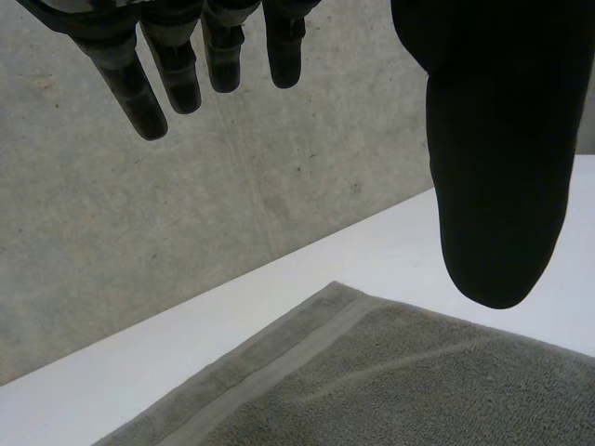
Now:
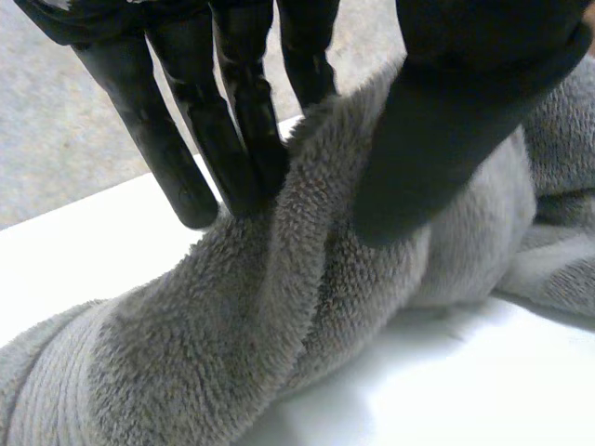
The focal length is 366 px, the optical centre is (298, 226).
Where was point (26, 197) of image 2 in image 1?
[112, 311]
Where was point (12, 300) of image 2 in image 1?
out of view
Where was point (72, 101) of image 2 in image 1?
[163, 213]
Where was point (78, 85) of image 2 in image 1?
[170, 197]
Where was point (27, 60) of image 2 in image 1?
[126, 178]
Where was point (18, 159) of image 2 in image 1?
[108, 273]
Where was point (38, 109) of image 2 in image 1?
[131, 223]
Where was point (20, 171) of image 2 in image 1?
[109, 285]
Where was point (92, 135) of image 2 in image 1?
[179, 245]
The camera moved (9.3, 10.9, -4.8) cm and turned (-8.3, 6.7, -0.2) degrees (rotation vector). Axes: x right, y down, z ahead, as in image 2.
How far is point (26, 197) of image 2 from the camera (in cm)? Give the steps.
Match in image 1: (112, 311)
Lens distortion: small
Corrected for the turn = (112, 311) rotated by (8.3, -6.7, 0.2) degrees = (60, 260)
Parallax in y = 260 - 197 = 63 px
Pixels from centre = 260 - 226 = 34 px
Depth = (focal length * move down - pixels from centre * move ahead) / parallax = (366 * 10.9 - 34 * (-4.8)) / 63 = (3989.4 - (-163.2)) / 63 = 4152.6 / 63 = 65.9 cm
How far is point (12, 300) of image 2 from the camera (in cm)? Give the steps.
Match in image 1: out of view, so can't triangulate
Depth by eye ~ 37.6 cm
